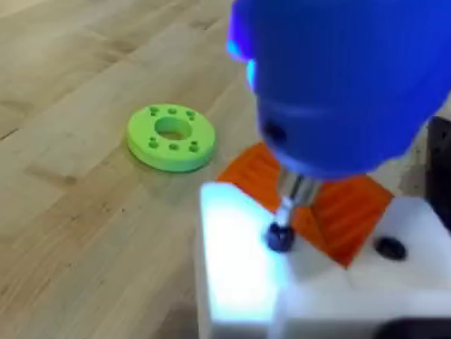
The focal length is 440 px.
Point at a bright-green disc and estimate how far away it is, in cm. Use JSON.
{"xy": [171, 139], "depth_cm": 44.3}
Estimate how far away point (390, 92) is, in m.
0.09
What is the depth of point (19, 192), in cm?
36.2
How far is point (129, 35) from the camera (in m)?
0.62
